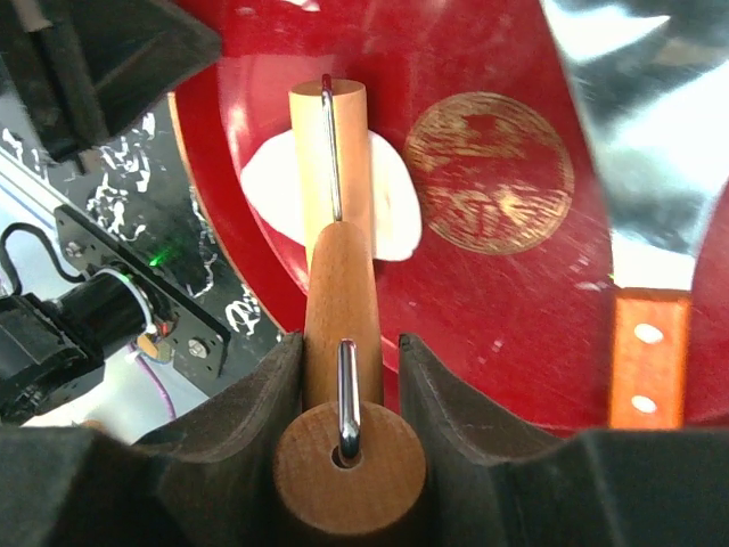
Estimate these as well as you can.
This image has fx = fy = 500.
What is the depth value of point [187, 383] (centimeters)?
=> 48.3 centimeters
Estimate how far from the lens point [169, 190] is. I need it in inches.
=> 13.1 inches
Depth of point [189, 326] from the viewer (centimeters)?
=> 41.1 centimeters
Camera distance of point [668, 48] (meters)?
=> 0.152 meters
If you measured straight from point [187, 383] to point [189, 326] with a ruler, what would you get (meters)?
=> 0.100 meters
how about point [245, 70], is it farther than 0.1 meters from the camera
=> Yes
